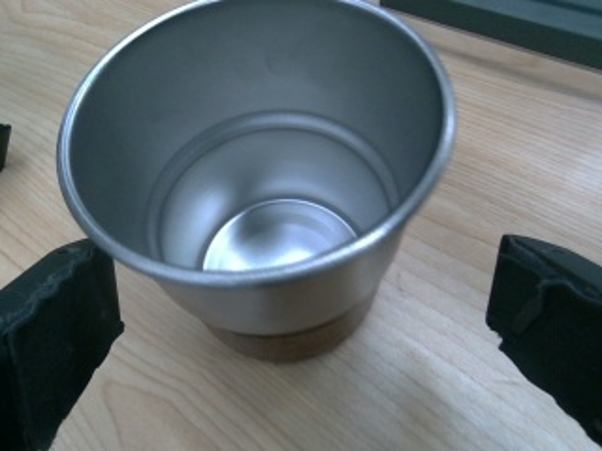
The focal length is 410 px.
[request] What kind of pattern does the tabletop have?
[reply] Light wood grain
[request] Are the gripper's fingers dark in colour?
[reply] Yes, they're black
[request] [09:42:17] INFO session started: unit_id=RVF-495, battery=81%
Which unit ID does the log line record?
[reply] The log line records the unit ID RVF-495.
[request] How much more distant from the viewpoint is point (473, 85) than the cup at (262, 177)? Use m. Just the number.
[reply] 0.049
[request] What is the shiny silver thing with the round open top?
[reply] A metal cup
